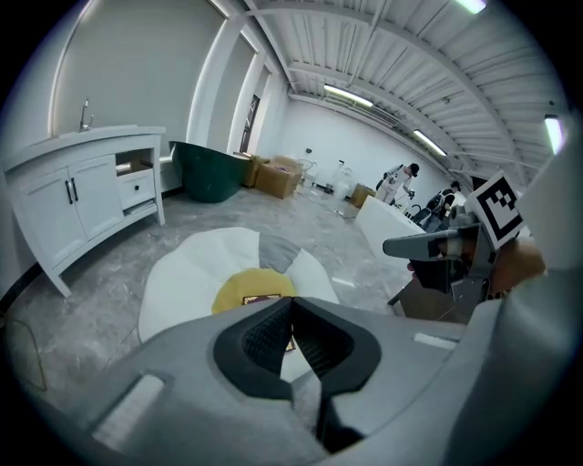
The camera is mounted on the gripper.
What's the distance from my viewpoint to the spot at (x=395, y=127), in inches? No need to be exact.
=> Around 121 inches.
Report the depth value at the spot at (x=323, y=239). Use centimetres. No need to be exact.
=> It's 157 centimetres away.
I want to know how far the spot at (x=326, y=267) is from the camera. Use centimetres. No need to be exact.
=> It's 118 centimetres away.
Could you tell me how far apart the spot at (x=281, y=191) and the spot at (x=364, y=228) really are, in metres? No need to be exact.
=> Straight line: 1.56 metres.
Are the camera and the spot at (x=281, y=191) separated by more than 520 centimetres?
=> no
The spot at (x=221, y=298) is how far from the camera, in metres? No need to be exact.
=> The spot at (x=221, y=298) sits about 0.49 metres away.
